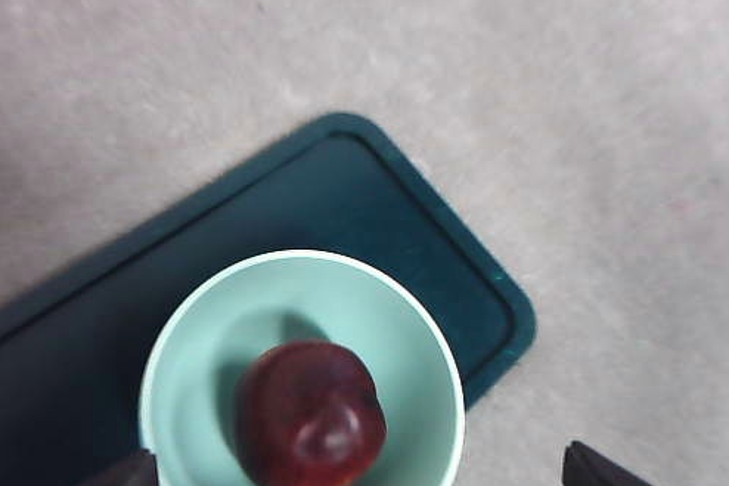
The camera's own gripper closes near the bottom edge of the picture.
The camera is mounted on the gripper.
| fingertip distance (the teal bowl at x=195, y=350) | 16.6 cm |
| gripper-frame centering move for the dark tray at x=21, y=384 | 14.2 cm to the left, then 5.7 cm down |
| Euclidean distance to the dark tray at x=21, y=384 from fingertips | 20.9 cm |
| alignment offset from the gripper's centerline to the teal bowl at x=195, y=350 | 7.0 cm to the left, then 4.3 cm down |
